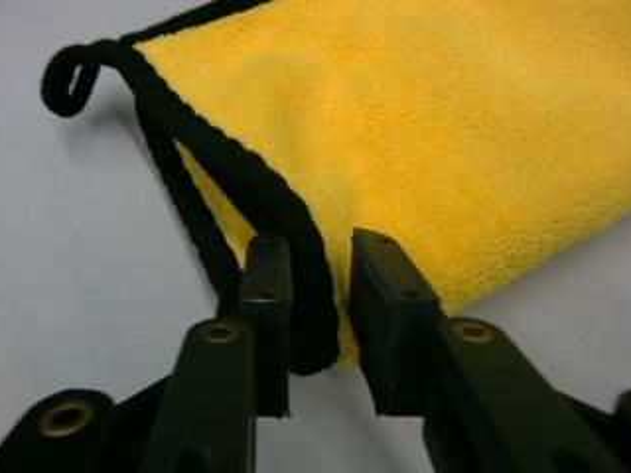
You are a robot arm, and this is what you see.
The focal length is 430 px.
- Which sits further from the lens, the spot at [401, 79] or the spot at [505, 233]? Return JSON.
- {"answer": "spot at [401, 79]"}
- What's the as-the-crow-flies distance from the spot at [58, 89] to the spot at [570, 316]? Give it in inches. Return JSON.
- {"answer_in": 7.9}
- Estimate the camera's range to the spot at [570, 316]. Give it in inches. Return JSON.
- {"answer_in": 5.3}
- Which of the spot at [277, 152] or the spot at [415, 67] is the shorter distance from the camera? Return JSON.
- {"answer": "spot at [277, 152]"}
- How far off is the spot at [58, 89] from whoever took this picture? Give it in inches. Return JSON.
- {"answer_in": 6.5}
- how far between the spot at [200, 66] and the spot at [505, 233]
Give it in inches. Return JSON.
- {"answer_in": 4.5}
